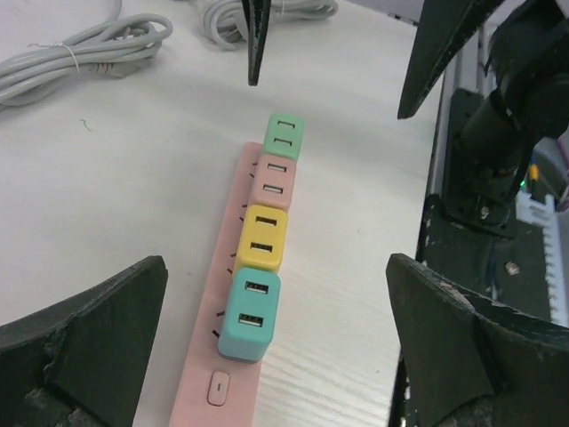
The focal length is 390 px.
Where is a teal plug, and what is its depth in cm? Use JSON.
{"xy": [245, 338], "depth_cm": 18.8}
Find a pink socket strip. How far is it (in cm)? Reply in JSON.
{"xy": [216, 395], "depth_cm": 21.2}
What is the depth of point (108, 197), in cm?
30.0
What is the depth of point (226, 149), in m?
0.348
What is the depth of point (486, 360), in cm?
7.8
